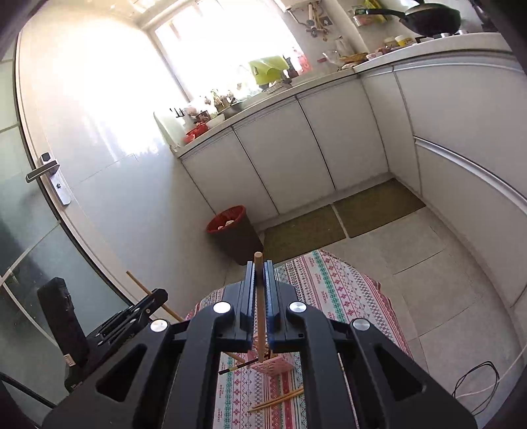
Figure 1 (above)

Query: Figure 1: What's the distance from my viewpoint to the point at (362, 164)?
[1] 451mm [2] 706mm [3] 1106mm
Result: 3
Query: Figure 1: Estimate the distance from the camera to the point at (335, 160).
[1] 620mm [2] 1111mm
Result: 2
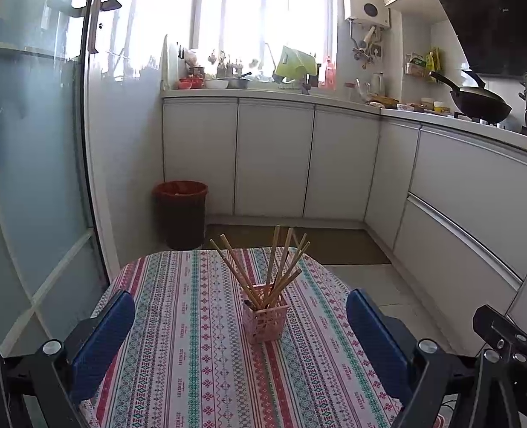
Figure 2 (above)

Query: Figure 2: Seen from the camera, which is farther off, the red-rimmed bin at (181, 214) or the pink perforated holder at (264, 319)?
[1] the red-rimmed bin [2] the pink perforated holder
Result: 1
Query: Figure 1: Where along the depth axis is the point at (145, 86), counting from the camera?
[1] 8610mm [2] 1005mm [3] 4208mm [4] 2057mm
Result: 2
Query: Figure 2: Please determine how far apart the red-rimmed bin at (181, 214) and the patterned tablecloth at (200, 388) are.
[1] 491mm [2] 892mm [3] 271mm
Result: 2
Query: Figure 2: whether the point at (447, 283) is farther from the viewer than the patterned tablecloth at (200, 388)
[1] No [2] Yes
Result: 2
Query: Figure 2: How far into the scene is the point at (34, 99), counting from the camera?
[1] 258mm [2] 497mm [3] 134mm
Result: 1
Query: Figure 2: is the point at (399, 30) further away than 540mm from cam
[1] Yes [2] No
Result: 1
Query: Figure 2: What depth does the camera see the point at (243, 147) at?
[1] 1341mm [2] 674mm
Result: 1
